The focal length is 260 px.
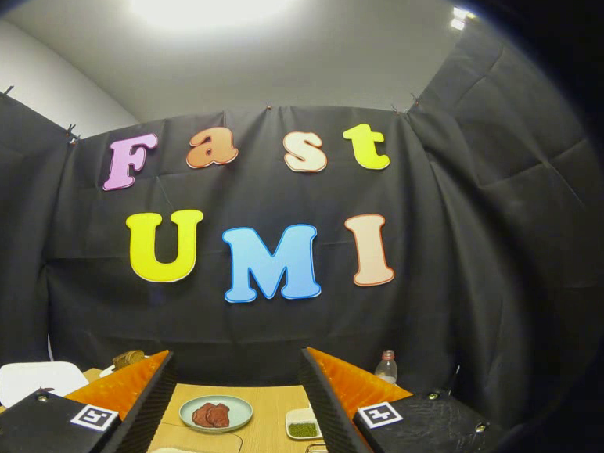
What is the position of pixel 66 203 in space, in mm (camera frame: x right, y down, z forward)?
(-1083, -159, 807)

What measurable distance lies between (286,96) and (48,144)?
2.103 m

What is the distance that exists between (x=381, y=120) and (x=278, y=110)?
541 millimetres

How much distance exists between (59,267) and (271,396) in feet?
3.555

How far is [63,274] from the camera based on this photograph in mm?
720

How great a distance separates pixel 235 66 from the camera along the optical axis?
180.4 centimetres

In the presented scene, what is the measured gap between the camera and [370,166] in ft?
3.611

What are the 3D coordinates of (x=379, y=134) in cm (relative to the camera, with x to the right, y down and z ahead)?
(41.5, -52.0, 117.5)

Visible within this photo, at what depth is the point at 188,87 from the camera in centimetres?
196.8

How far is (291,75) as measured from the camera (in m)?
1.963

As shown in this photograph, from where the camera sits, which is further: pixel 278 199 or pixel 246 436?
pixel 278 199

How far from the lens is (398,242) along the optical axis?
100.1 cm

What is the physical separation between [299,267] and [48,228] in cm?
121.7

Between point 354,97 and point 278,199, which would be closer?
point 278,199

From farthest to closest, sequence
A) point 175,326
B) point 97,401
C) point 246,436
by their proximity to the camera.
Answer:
point 175,326, point 246,436, point 97,401

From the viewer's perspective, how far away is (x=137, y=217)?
0.867 m

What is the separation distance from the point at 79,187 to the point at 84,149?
0.279 m

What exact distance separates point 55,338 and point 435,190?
191.4 cm

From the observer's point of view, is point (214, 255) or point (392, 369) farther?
point (214, 255)

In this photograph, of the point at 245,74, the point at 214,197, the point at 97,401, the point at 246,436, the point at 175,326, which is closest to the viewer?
the point at 97,401

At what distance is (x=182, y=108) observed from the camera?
2.249 m

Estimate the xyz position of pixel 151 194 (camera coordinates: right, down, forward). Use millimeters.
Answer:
(-616, -166, 914)

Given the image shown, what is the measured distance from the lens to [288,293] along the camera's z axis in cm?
89.4
